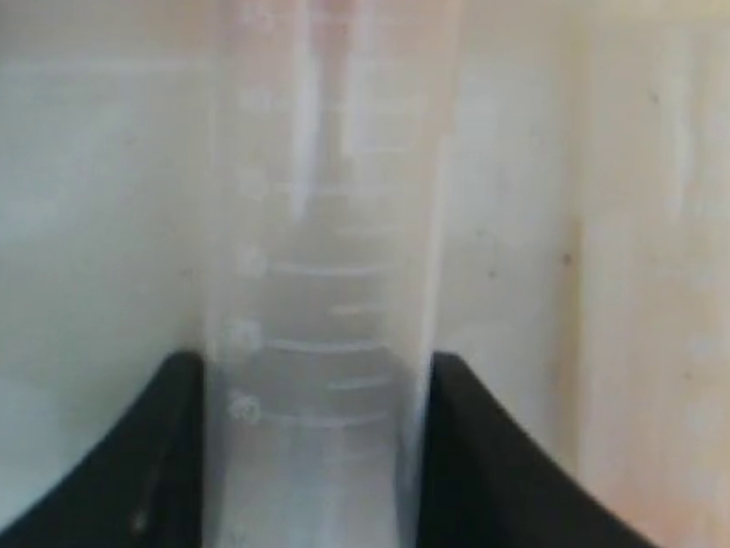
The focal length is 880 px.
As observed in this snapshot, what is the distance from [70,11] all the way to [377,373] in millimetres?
57

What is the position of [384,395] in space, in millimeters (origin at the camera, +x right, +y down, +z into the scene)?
(2, 14, 102)

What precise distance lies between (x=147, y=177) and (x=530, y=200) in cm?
5.2

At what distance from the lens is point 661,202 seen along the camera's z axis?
12.5 centimetres

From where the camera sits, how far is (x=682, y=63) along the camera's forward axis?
12.0 centimetres

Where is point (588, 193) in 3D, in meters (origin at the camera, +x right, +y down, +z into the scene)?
(0.031, -0.011, 0.123)

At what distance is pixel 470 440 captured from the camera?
9.2 cm

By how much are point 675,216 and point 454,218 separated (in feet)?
0.10

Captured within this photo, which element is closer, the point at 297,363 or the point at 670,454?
the point at 297,363

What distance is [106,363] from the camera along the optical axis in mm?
116

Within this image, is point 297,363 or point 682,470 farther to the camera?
point 682,470

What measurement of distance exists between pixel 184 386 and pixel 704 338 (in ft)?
0.25

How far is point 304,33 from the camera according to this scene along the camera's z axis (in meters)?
0.09

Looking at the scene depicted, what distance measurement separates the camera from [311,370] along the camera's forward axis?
0.325ft

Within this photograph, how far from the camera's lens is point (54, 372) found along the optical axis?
11.4 cm

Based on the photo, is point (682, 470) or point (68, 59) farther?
point (682, 470)

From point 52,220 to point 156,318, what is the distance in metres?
0.02

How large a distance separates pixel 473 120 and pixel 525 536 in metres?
0.06

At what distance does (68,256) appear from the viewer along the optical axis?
11.1 cm

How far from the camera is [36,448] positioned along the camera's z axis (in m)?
0.12

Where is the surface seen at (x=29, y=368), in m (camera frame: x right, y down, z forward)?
(-0.043, 0.012, 0.114)
